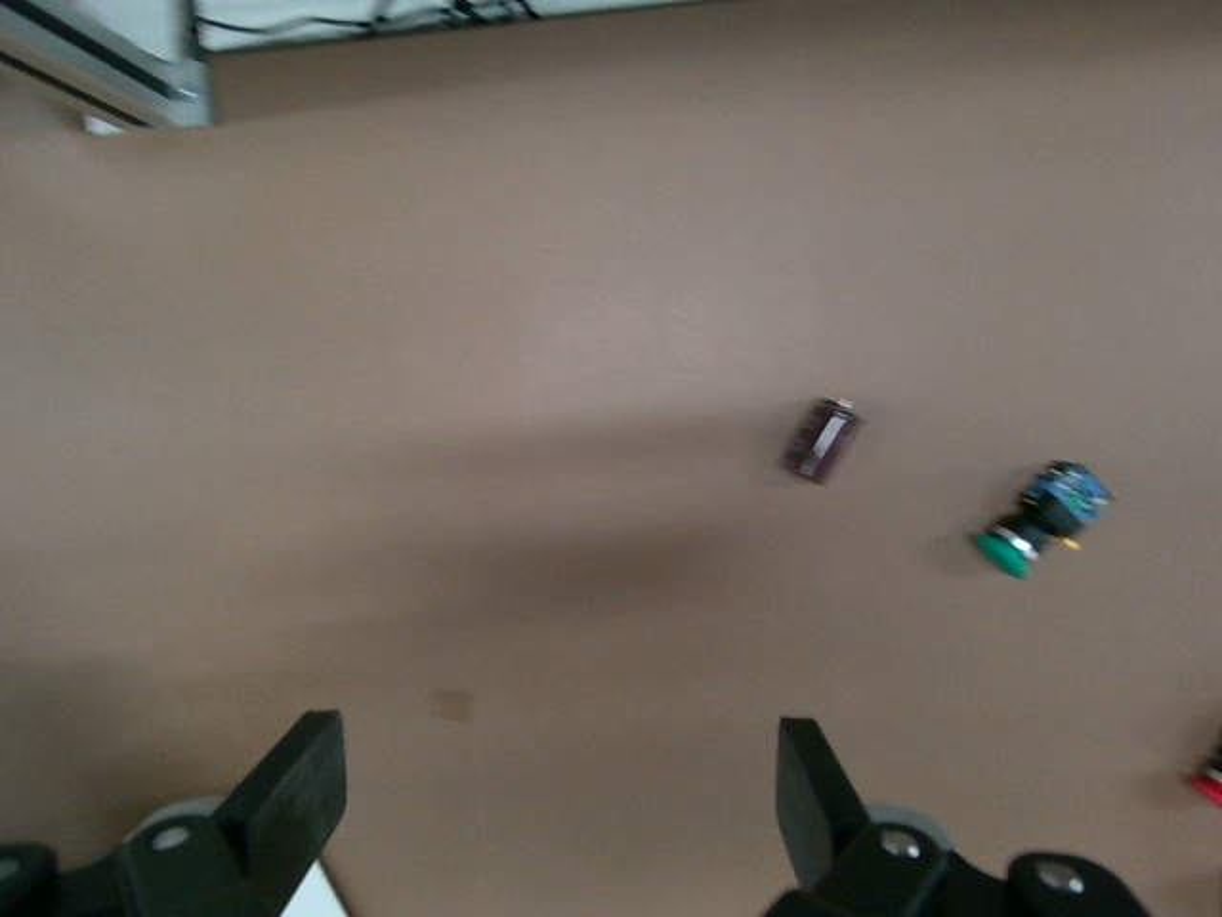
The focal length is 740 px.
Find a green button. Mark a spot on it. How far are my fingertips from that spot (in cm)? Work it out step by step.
Where the fingertips would meet: pixel (567, 730), depth ≈ 16.4 cm
Green button: pixel (1041, 518), depth ≈ 47.1 cm
Forward = object depth - fingertip depth = 47.1 - 16.4 = 30.7 cm
Right of the fingertips ≈ 28.4 cm
Down from the fingertips ≈ -2.3 cm
Straight-line distance = √(forward² + right² + down²) = √(30.7² + 28.4² + (-2.3)²) = 41.9 cm
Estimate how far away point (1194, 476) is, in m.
0.487
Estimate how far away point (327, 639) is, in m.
0.532
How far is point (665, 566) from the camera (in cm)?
51.2
